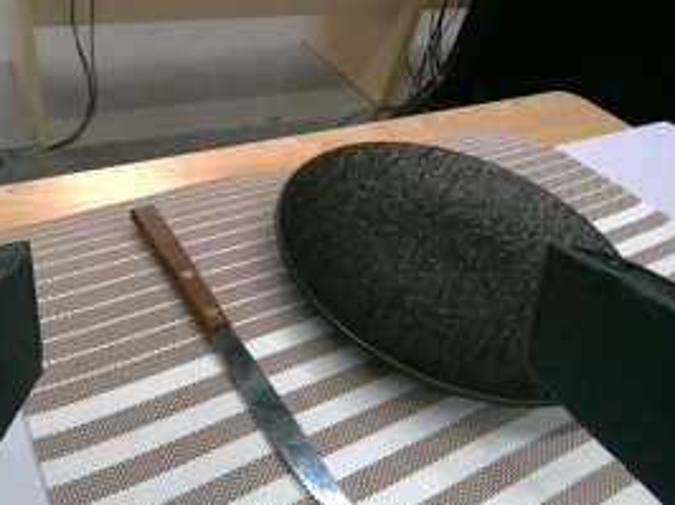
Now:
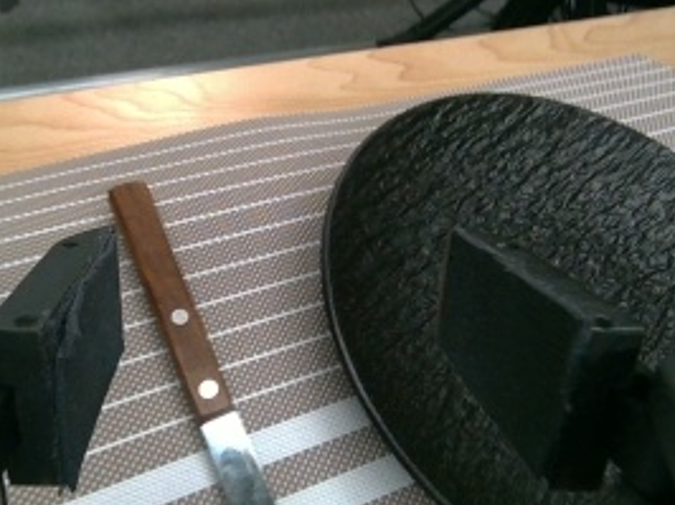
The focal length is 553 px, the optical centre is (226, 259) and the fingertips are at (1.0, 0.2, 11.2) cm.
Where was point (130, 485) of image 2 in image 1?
[161, 376]
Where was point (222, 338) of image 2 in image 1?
[217, 292]
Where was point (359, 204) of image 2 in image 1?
[297, 205]
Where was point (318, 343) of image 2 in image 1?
[287, 290]
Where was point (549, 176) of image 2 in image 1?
[424, 186]
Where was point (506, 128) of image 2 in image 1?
[391, 161]
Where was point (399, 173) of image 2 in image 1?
[322, 189]
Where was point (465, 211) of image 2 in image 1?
[371, 209]
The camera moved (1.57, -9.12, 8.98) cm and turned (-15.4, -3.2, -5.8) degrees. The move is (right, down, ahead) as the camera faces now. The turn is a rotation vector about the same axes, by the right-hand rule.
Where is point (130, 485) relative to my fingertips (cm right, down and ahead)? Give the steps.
Match in image 1: (161, 376)
Lens distortion: small
Without the rotation = (161, 376) rotated by (15.4, 3.2, 5.8) degrees = (189, 220)
Disparity in y = 220 − 485 = -265 px
Pixels from centre = 220 − 259 = -39 px
Depth = (focal length × move down − pixels from centre × move ahead) / disparity = (553 × (-9.12) − (-39) × 8.98) / (-265) = (-5043.36 − (-350.22)) / (-265) = -4693.14 / (-265) = 17.7 cm
Right of the camera = (x − centre x) × depth / focal length = (130 − 226) × 17.7 / 553 = -3.1 cm
Down from the camera = (y − centre y) × depth / focal length = (485 − 259) × 17.7 / 553 = 7.2 cm
Offset = (right, down, depth) − fingertips = (-3.1, 7.2, 17.7) − (1.0, 0.2, 11.2) = (-4.1, 7.0, 6.5) cm
Between the fingers? no
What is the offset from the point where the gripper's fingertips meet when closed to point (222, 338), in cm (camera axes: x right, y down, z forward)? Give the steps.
Match in image 1: (217, 292)
Lens distortion: small
Without the rotation = (217, 292) rotated by (15.4, 3.2, 5.8) degrees = (252, 142)
Disparity in y = 142 − 338 = -196 px
Pixels from centre = 142 − 259 = -117 px
Depth = (focal length × move down − pixels from centre × move ahead) / disparity = (553 × (-9.12) − (-117) × 8.98) / (-196) = (-5043.36 − (-1050.66)) / (-196) = -3992.7 / (-196) = 20.4 cm
Right of the camera = (x − centre x) × depth / focal length = (222 − 226) × 20.4 / 553 = -0.1 cm
Down from the camera = (y − centre y) × depth / focal length = (338 − 259) × 20.4 / 553 = 2.9 cm
Offset = (right, down, depth) − fingertips = (-0.1, 2.9, 20.4) − (1.0, 0.2, 11.2) = (-1.1, 2.7, 9.2) cm
Between the fingers? no
